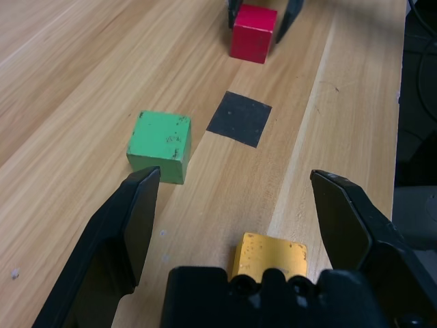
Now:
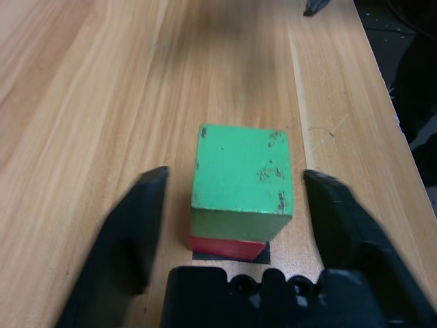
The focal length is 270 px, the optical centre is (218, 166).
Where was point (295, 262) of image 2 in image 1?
[273, 153]
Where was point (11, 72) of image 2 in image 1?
out of view
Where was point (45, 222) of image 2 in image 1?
[122, 86]
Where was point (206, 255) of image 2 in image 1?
[215, 131]
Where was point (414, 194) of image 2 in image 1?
[385, 143]
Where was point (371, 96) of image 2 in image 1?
[384, 73]
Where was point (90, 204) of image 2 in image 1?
[151, 84]
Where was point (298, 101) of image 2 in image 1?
[320, 62]
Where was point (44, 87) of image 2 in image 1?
[141, 13]
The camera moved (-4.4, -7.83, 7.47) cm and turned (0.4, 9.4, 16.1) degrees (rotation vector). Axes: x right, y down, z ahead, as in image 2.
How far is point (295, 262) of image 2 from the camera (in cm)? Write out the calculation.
Same point in image 1: (273, 153)
Lens distortion: small
With the camera's turn undone = (273, 153) rotated by (-0.4, -9.4, -16.1) degrees = (223, 147)
Parallax in y = 147 - 262 = -115 px
Pixels from centre = 147 - 166 = -19 px
Depth = (focal length · move down - pixels from centre · move ahead) / parallax = (270 · (-7.83) - (-19) · 7.47) / (-115) = (-2114.1 - (-141.93)) / (-115) = -1972.17 / (-115) = 17.1 cm
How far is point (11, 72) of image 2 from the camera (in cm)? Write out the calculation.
Same point in image 1: out of view, so can't triangulate
Depth by eye ≈ 24.2 cm
